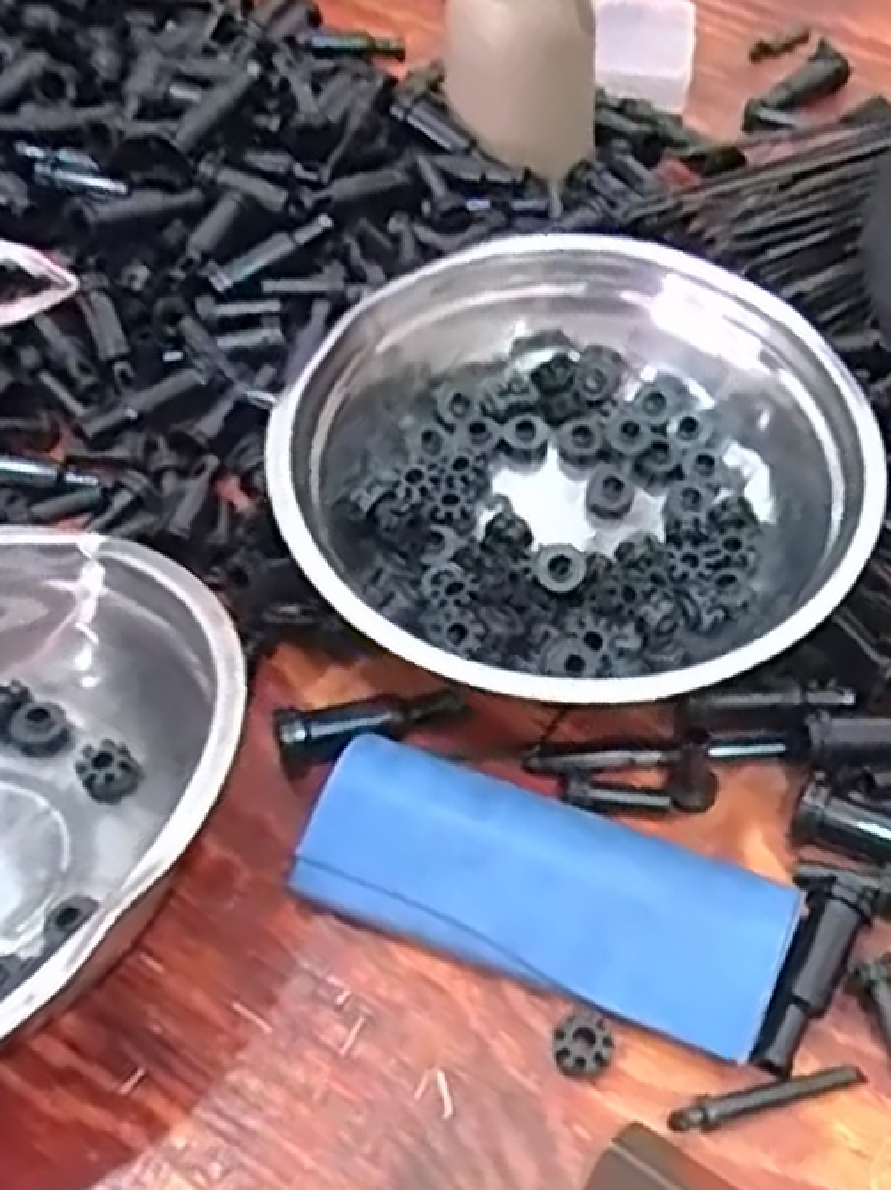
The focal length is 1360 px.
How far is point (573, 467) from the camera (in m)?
0.473
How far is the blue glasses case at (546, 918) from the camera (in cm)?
44.7
